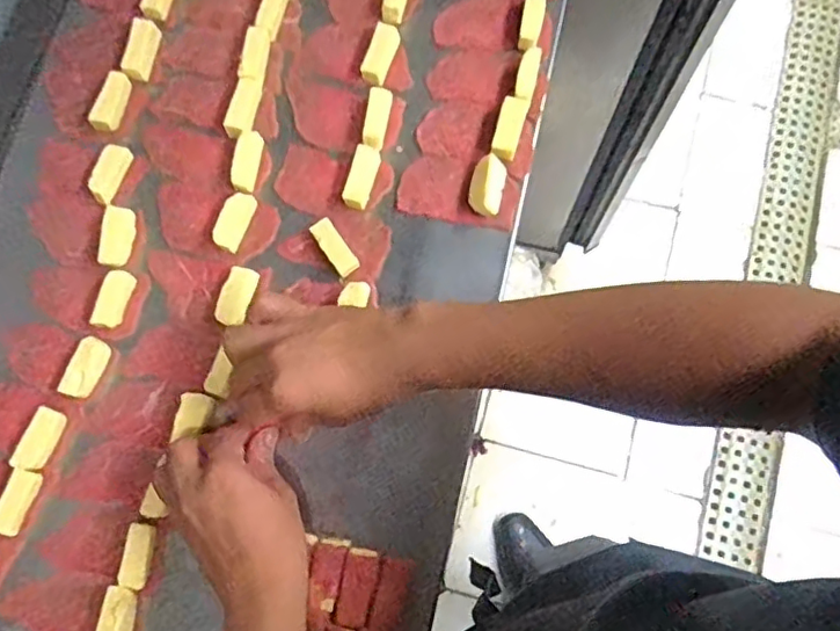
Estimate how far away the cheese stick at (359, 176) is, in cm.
55.6
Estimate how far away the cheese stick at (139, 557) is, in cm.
49.4
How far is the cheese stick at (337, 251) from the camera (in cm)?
53.8
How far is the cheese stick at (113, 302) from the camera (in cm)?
53.5
